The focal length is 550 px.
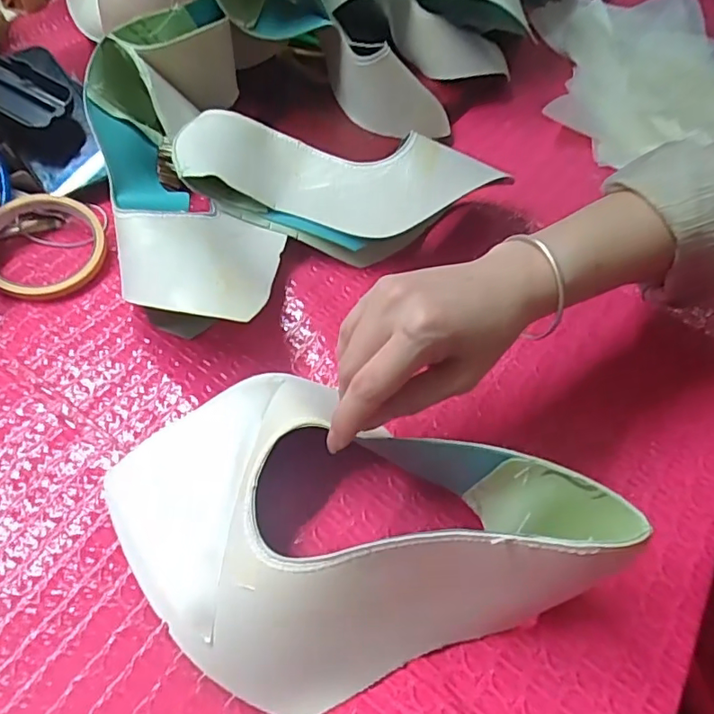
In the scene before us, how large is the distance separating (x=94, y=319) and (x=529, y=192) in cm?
38.4

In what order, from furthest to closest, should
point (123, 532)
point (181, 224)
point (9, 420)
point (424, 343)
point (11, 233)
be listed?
point (11, 233), point (181, 224), point (9, 420), point (123, 532), point (424, 343)

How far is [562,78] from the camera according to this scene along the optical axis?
1.995 ft

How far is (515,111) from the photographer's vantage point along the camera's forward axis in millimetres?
574

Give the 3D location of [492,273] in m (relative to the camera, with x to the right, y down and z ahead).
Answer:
(0.068, -0.042, 0.282)

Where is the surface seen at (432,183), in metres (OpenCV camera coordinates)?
(0.054, -0.126, 0.402)

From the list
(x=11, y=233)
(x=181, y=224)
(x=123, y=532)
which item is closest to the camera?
(x=123, y=532)

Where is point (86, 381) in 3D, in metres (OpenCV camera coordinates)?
(-0.180, 0.016, 0.355)

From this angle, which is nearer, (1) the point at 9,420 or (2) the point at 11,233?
(1) the point at 9,420

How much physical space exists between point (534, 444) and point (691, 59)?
551 mm

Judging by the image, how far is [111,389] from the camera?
35.3 cm

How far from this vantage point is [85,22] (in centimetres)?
53.4

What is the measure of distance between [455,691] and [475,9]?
0.576m

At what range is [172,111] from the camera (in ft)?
1.402

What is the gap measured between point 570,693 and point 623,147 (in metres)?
0.487

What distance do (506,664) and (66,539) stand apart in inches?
9.52

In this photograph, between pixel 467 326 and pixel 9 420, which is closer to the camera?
pixel 467 326

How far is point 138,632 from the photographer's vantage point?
27.3 cm

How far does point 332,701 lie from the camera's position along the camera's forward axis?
0.862ft

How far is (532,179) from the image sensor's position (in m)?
0.515

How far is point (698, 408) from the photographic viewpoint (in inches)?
15.30

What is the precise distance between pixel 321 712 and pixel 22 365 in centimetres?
27.9
